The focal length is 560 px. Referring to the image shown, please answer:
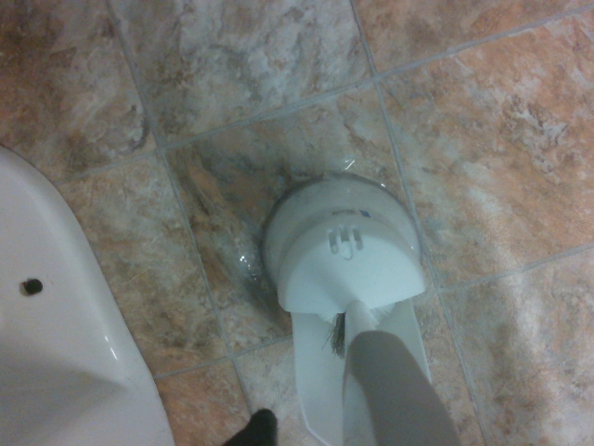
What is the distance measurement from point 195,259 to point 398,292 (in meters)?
0.24

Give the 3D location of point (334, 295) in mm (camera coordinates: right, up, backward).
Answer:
(21, -45, -325)

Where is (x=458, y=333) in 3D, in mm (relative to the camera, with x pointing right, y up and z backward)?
(146, -105, -517)

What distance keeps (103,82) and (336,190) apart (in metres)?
0.23

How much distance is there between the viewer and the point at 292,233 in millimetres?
415

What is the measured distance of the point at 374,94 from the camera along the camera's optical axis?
19.43 inches

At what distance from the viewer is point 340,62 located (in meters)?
0.49

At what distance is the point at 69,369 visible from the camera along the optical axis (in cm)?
51.0

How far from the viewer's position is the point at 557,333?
51.3 centimetres

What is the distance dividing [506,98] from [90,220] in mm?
385

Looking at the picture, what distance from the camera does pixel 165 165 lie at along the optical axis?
0.51 m

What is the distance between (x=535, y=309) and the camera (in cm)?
51.0

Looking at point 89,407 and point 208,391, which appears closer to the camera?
point 89,407

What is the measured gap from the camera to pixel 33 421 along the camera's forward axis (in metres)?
0.44

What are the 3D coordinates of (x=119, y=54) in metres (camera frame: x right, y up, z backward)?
(-0.157, 0.143, -0.495)

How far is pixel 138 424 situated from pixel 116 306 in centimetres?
10.6

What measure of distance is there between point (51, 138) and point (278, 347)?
27.9 centimetres

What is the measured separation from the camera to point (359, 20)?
1.596 ft

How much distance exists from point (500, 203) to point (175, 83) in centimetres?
30.6
